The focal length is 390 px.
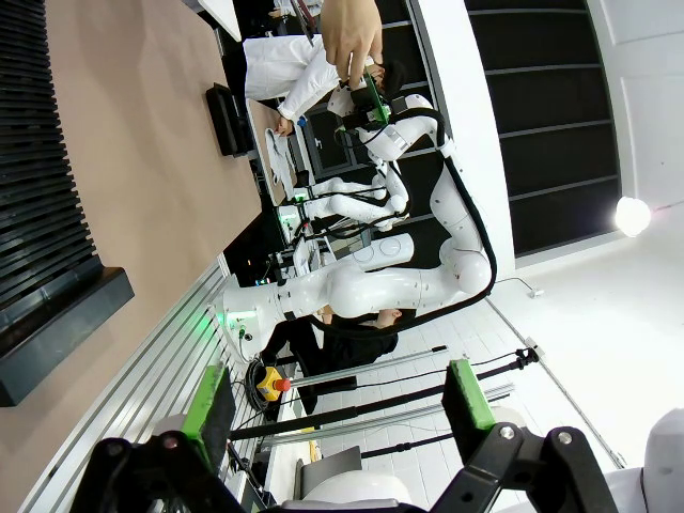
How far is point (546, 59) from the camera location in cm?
439.3

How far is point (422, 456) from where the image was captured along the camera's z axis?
2.77m

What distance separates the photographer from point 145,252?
0.44 m

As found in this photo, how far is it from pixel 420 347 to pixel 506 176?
8.788ft

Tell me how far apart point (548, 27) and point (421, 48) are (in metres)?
2.00

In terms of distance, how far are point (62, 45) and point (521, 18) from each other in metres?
5.73

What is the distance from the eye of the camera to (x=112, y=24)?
400 millimetres

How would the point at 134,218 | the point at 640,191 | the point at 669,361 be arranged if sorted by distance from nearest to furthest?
the point at 134,218
the point at 669,361
the point at 640,191

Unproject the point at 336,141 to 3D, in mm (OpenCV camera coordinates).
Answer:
(-69, -1592, 4931)

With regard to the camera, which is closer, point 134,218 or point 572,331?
point 134,218

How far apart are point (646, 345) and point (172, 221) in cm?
426.6

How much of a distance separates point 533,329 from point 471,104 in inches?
112.09

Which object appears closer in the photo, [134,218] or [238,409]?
[134,218]

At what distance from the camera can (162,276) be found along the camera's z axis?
47.1 cm

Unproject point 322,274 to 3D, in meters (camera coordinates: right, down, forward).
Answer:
(-0.052, 0.031, 1.045)

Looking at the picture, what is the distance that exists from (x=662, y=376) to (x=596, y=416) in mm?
877

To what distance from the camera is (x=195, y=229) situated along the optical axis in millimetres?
613

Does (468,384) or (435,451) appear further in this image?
(435,451)

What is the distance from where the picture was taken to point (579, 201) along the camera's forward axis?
16.730 feet

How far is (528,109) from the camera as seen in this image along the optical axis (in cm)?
465.8

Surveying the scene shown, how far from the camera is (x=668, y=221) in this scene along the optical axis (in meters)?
4.17

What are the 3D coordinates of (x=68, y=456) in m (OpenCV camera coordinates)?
(-0.338, 0.241, 0.350)

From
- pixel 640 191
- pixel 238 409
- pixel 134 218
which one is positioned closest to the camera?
pixel 134 218
